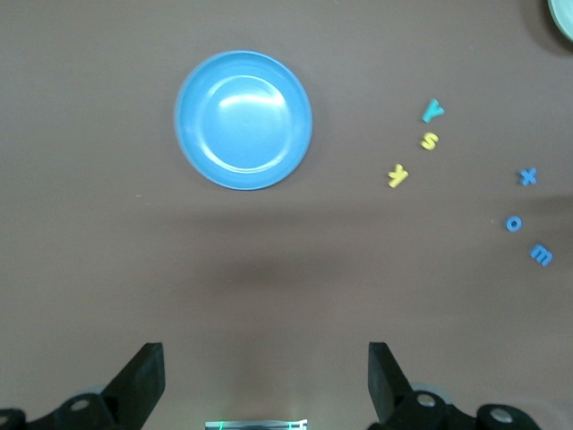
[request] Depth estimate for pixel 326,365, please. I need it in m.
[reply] 0.640
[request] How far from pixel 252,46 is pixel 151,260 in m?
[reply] 0.375
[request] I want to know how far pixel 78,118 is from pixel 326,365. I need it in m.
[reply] 0.586
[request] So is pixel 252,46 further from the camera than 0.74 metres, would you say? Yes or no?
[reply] no
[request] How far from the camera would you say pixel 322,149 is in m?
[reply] 0.547
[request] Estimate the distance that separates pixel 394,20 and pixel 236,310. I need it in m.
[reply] 0.525
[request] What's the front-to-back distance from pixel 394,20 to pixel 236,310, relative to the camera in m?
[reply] 0.101
